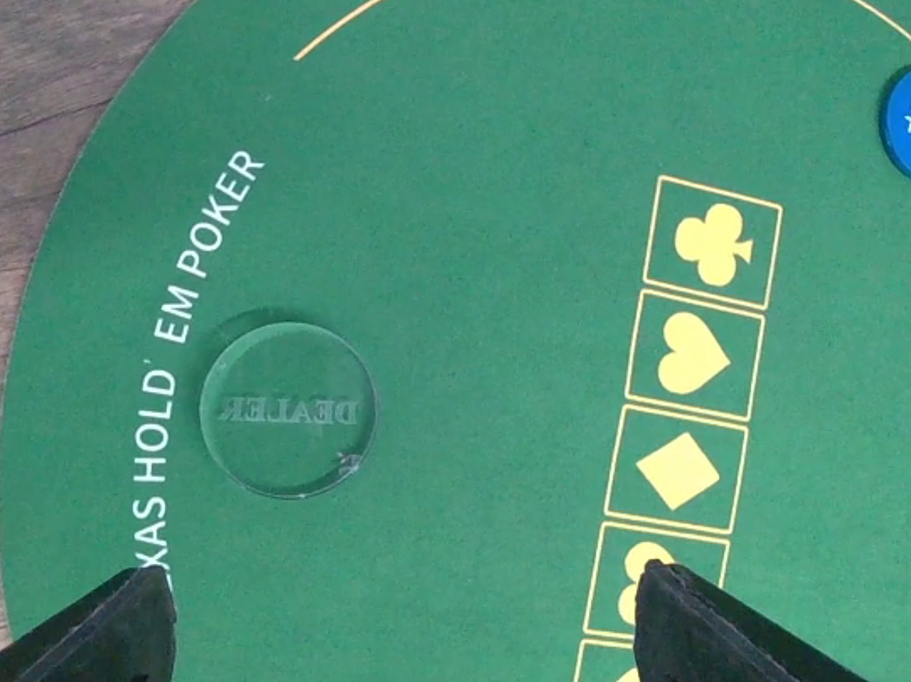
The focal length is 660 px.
Robot, is the blue disc at (908, 106) under 0.2 m from your finger tips? Answer: nope
